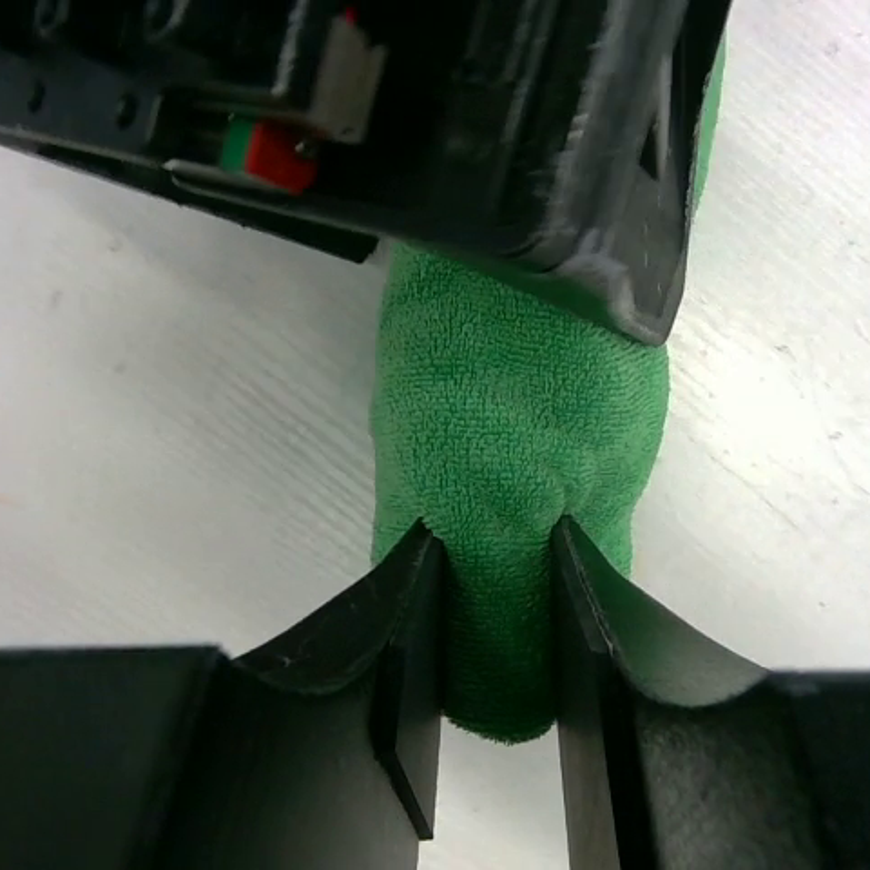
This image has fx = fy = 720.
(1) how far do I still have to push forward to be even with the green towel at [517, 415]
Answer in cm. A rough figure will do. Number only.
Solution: 1
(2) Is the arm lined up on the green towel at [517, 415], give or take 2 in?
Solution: yes
